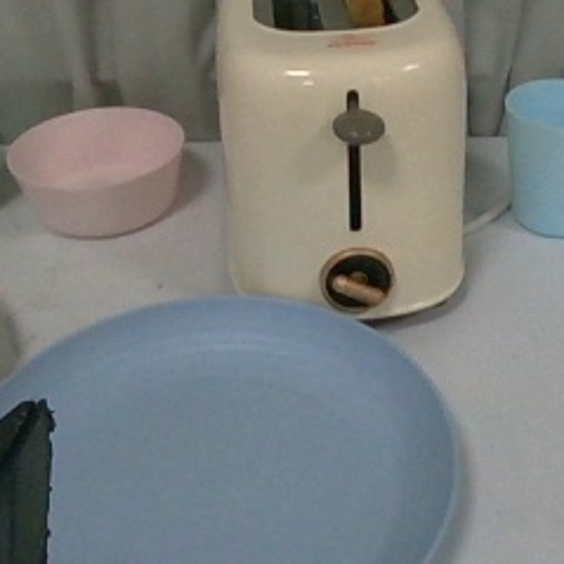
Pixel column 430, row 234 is 2.5 inches above the table.
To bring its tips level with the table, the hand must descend 10.4 inches.
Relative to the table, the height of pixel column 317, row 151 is 4.7 inches.
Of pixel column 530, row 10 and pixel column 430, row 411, pixel column 530, row 10 is higher.
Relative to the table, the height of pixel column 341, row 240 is 2.7 inches.
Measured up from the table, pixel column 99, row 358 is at 0.8 inches.
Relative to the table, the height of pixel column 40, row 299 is 0.0 inches.
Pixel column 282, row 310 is 1.2 inches above the table.
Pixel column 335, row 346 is 0.9 inches above the table.
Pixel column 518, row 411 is 0.0 inches above the table.
